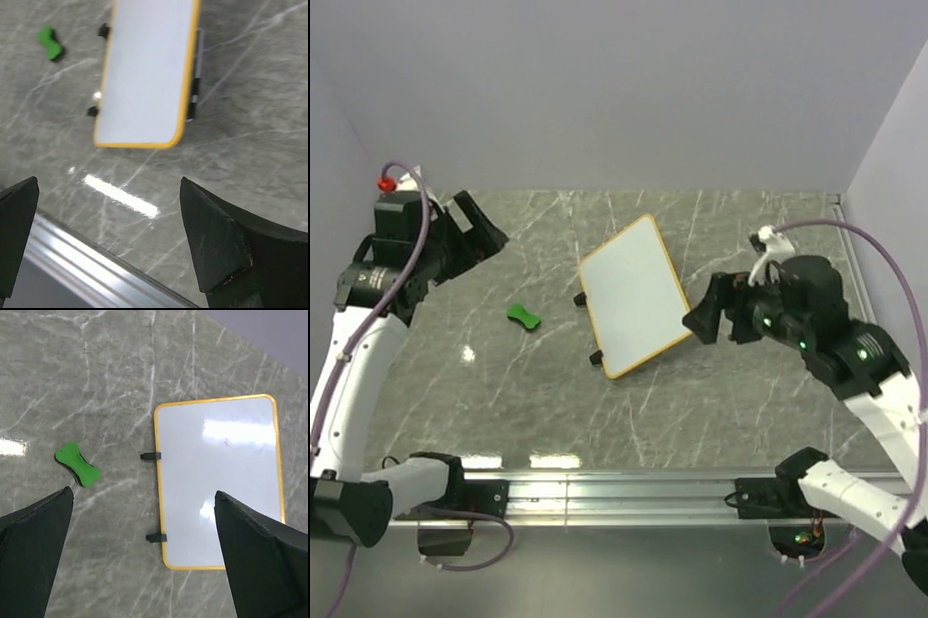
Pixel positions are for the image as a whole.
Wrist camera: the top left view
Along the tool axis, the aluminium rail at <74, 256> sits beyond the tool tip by 2.7 inches.
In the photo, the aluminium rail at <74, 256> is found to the left of the gripper.
